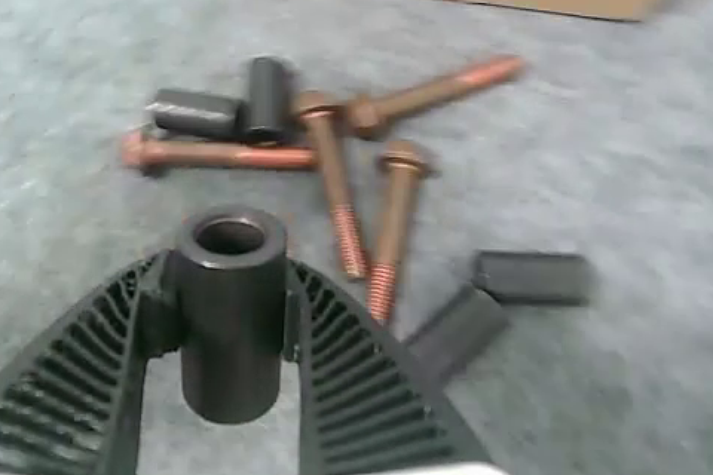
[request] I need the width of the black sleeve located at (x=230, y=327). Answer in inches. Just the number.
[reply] 0.7
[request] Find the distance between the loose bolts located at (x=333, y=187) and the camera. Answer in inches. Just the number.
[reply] 9.8
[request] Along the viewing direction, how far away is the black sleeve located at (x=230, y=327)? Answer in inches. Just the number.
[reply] 4.7
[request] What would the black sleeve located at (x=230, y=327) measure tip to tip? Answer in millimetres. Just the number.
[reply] 43
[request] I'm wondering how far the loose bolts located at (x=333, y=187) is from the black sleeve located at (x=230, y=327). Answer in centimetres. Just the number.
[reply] 13.6
